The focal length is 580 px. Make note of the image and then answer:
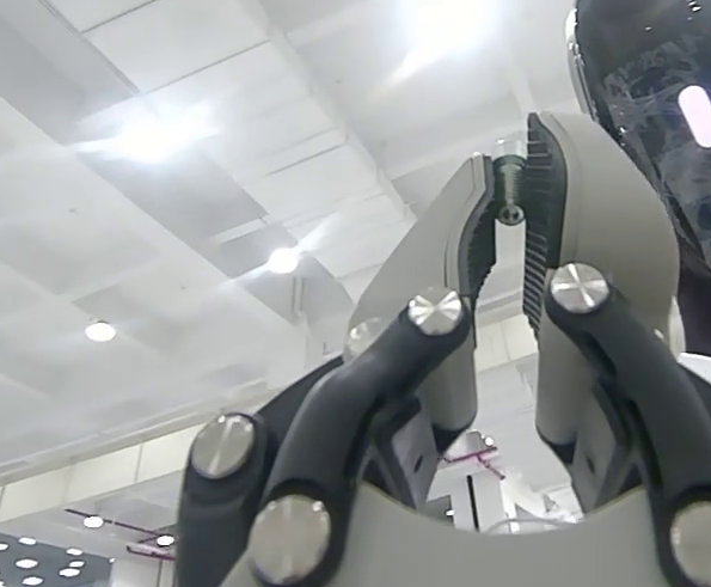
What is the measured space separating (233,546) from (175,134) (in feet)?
14.196

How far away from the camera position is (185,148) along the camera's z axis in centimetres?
419.3

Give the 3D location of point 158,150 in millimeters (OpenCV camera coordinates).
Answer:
(-1335, -994, 4181)

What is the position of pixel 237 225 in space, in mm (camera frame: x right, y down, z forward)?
(-871, -540, 4723)

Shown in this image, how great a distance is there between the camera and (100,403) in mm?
6206

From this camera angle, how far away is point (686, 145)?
0.289 meters

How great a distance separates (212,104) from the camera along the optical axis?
388.9cm

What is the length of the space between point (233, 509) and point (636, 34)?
0.327 meters

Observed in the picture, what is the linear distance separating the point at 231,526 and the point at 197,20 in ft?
12.726

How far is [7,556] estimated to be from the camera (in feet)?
21.257

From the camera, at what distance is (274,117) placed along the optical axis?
3934 mm

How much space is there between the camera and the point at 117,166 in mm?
4285

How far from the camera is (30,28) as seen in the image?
370.4 cm

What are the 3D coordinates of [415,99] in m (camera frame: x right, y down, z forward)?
(0.429, -1.337, 3.860)

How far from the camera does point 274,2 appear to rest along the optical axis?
11.185ft
